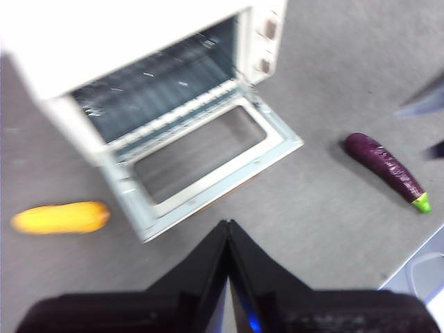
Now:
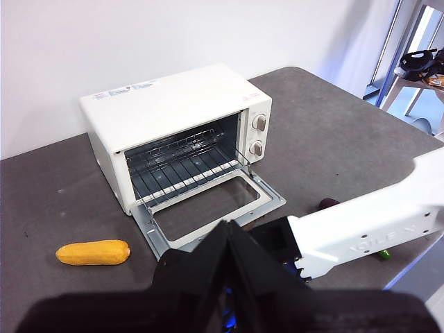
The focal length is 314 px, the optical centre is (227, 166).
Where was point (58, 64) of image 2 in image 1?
out of view
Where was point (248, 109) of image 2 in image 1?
[250, 9]
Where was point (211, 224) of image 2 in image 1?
[208, 178]
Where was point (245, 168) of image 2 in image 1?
[248, 94]
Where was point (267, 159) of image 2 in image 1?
[277, 73]
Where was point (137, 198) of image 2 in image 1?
[106, 145]
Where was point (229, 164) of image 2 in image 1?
[226, 89]
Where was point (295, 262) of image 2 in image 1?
hidden
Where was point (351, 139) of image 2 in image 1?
[391, 35]
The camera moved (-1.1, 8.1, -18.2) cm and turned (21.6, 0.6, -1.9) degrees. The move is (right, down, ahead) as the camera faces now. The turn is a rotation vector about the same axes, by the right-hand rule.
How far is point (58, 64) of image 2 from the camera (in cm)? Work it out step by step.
Match in image 1: out of view, so can't triangulate
Depth ≈ 76.0 cm
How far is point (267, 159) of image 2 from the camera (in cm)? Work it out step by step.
Match in image 1: (277, 73)
Lens distortion: small
With the camera's turn undone = (277, 73) rotated by (-21.6, -0.6, 1.9) degrees = (273, 196)
Disparity in y = 196 − 159 = 37 px
Pixels from centre = 196 − 166 = 30 px
Depth = (focal length × move down − pixels from centre × move ahead) ÷ disparity = (314 × 8.1 − 30 × (-18.2)) ÷ 37 = (2543.4 − (-546)) ÷ 37 = 3089.4 ÷ 37 = 83.5 cm
